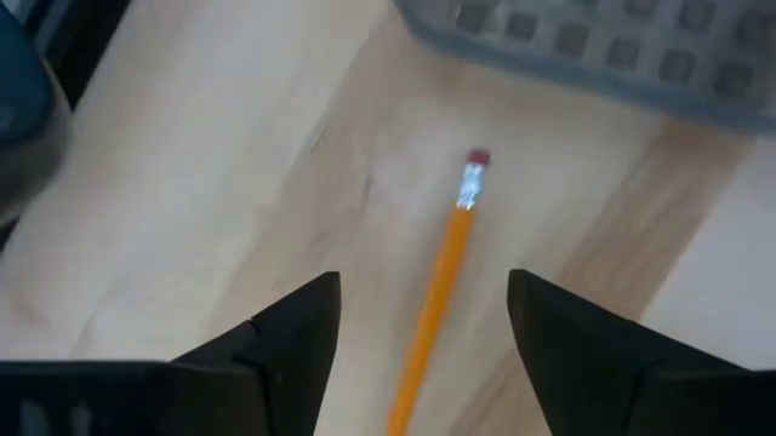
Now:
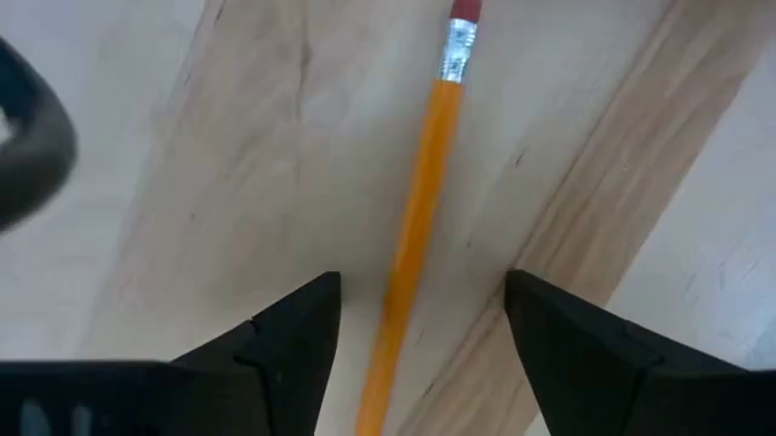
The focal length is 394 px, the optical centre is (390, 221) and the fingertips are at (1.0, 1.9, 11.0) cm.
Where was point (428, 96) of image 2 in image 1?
[449, 215]
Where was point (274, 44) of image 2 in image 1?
[347, 171]
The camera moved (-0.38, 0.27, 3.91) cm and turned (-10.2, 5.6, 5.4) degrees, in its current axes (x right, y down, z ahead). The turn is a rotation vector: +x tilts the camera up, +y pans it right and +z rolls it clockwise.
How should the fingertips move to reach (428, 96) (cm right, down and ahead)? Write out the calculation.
Match in image 1: (449, 215)
Lens distortion: small
With the camera's turn undone = (449, 215) rotated by (10.2, -5.6, -5.4) degrees = (407, 141)
Parallax in y = 141 − 96 = 45 px
Pixels from centre = 141 − 221 = -80 px
Depth = (focal length × move down − pixels from centre × move ahead) / parallax = (394 × 0.27 − (-80) × 3.91) / 45 = (106.38 − (-312.8)) / 45 = 419.18 / 45 = 9.3 cm
Right of the camera = (x − centre x) × depth / focal length = (428 − 390) × 9.3 / 394 = 0.9 cm
Down from the camera = (y − centre y) × depth / focal length = (96 − 221) × 9.3 / 394 = -3.0 cm
From the fingertips = (right, down, depth) − fingertips = (0.9, -3.0, 9.3) − (1.0, 1.9, 11.0) = (-0.1, -4.9, -1.7) cm
Is that point where the fingertips would close? no
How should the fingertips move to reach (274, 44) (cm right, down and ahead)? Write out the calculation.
Match in image 1: (347, 171)
Lens distortion: small
With the camera's turn undone = (347, 171) rotated by (10.2, -5.6, -5.4) degrees = (297, 102)
Parallax in y = 102 − 44 = 58 px
Pixels from centre = 102 − 221 = -119 px
Depth = (focal length × move down − pixels from centre × move ahead) / parallax = (394 × 0.27 − (-119) × 3.91) / 58 = (106.38 − (-465.29)) / 58 = 571.67 / 58 = 9.9 cm
Right of the camera = (x − centre x) × depth / focal length = (274 − 390) × 9.9 / 394 = -2.9 cm
Down from the camera = (y − centre y) × depth / focal length = (44 − 221) × 9.9 / 394 = -4.4 cm
From the fingertips = (right, down, depth) − fingertips = (-2.9, -4.4, 9.9) − (1.0, 1.9, 11.0) = (-3.9, -6.3, -1.1) cm
Is that point where the fingertips would close? no
